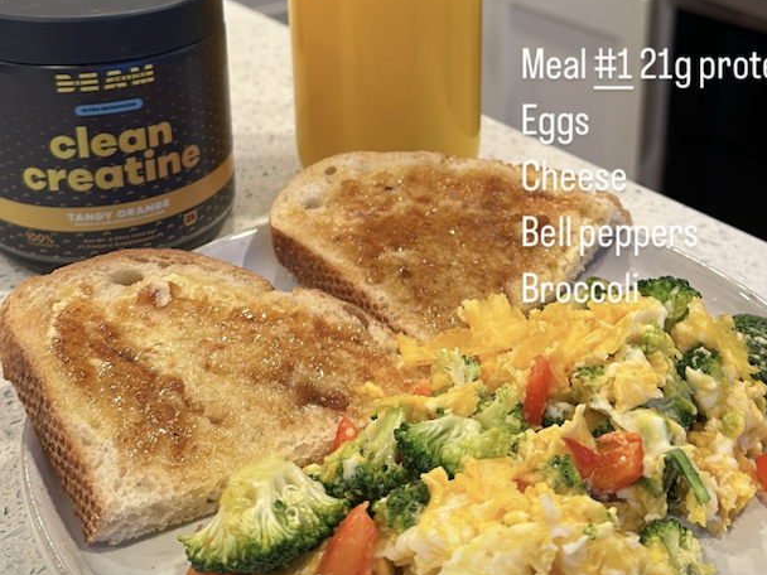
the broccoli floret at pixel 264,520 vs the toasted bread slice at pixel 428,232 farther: The toasted bread slice.
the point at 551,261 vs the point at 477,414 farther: The point at 551,261.
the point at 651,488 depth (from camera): 38.7 centimeters.
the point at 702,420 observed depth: 42.5 centimeters.
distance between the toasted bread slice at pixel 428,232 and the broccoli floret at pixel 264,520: 16.1 centimeters.
